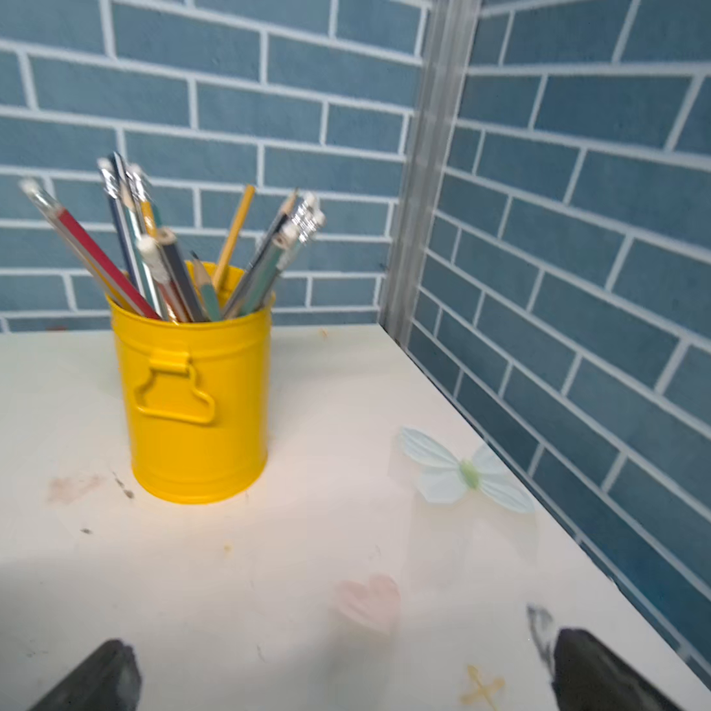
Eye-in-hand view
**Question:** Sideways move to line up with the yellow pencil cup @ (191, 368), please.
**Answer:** left: 7.7 centimetres

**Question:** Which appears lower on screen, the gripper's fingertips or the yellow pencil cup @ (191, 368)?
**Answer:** the gripper's fingertips

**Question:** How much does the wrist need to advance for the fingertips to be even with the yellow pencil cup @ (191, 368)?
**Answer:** approx. 15.1 centimetres

